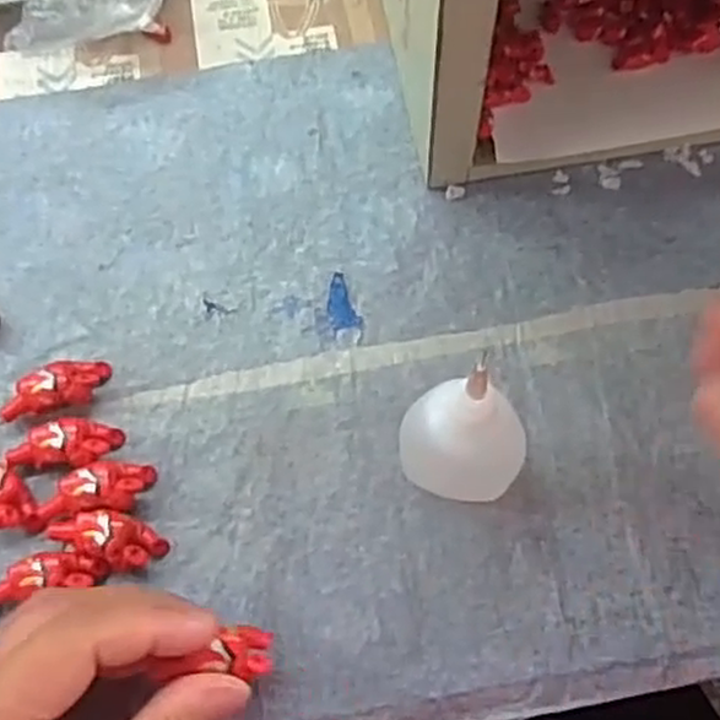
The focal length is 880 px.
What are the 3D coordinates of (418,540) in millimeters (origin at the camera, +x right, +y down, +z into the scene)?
(23, 68, 341)

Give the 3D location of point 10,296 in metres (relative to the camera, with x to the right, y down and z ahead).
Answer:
(-0.148, -0.028, 0.379)

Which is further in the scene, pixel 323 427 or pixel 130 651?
pixel 323 427

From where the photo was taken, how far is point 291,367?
1.198 ft

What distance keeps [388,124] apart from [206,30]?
4.14 inches

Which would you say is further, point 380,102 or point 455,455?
point 380,102

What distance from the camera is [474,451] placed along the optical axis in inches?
11.56

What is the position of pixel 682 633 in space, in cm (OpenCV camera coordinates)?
(11.9, 10.0, 32.7)

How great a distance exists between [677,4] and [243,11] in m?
0.208

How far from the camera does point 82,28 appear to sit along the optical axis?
392 millimetres

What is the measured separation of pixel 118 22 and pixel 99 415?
0.178 meters

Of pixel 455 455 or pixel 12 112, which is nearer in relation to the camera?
pixel 455 455

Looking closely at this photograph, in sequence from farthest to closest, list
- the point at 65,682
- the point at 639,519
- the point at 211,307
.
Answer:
the point at 211,307 → the point at 639,519 → the point at 65,682

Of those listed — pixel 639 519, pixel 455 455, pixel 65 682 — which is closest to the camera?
pixel 65 682

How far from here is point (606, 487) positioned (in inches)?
13.60

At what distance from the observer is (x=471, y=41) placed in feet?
0.999

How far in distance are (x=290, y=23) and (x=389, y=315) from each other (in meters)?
0.164

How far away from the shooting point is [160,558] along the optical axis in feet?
1.122

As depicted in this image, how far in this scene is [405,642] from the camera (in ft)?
1.080

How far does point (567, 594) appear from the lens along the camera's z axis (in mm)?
333

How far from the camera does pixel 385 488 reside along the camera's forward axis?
348 mm

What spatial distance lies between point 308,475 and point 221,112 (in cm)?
17.7
